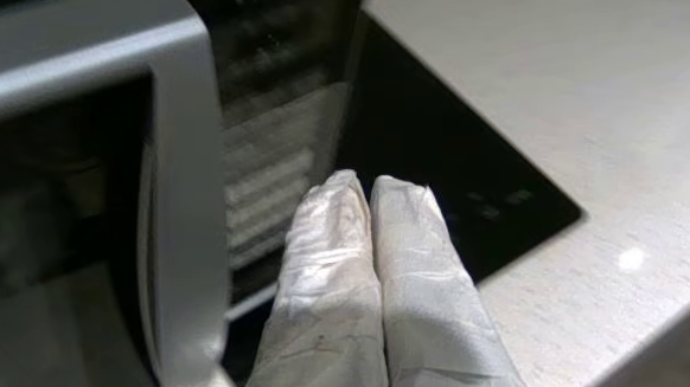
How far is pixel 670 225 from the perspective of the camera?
621 mm

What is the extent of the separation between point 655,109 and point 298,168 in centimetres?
44.3

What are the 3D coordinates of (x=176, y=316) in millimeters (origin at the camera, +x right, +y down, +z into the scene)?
(-79, 58, 353)

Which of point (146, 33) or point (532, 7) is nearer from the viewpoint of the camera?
point (146, 33)

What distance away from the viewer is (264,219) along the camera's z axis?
1.343 feet

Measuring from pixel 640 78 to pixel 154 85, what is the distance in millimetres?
603

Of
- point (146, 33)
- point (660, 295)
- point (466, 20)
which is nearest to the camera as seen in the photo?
point (146, 33)

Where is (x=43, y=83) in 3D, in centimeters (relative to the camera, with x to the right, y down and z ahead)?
(-8.6, -3.1, 21.6)

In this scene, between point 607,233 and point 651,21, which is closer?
point 607,233

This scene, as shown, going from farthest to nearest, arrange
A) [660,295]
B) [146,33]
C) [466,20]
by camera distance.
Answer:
[466,20] > [660,295] > [146,33]

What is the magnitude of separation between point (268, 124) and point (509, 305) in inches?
10.37

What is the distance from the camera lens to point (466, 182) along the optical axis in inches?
23.67

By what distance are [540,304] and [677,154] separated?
227 millimetres

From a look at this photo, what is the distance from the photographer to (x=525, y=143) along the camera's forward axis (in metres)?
0.652

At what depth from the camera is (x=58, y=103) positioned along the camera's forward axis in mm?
224

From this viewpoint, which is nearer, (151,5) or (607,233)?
(151,5)

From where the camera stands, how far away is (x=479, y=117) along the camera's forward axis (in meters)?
0.654

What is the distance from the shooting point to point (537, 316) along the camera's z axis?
21.19 inches

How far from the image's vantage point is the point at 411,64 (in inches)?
26.93

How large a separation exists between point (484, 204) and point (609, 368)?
0.148 m

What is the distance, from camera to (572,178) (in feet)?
2.081

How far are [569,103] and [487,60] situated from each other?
8.1 centimetres

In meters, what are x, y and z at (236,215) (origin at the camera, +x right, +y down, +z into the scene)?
(-0.055, 0.012, 0.391)
